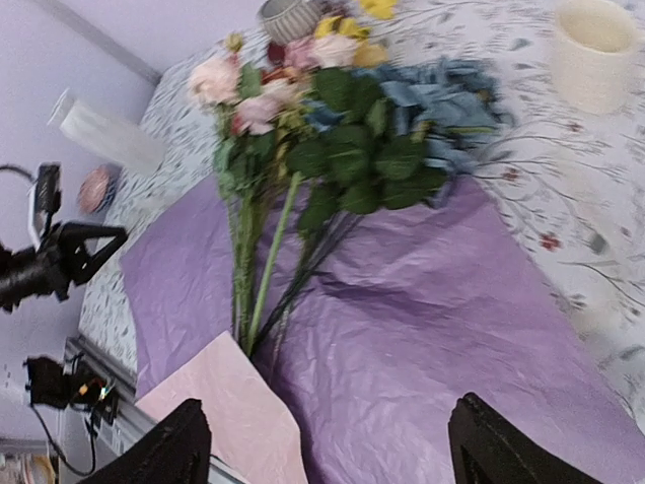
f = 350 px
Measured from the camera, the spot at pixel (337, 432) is 30 cm away.
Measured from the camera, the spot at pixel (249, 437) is 34 cm away.
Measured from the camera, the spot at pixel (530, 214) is 27 cm away.
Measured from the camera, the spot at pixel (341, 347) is 30 cm away.
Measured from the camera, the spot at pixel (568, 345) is 23 cm away.
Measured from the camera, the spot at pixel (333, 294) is 33 cm away.
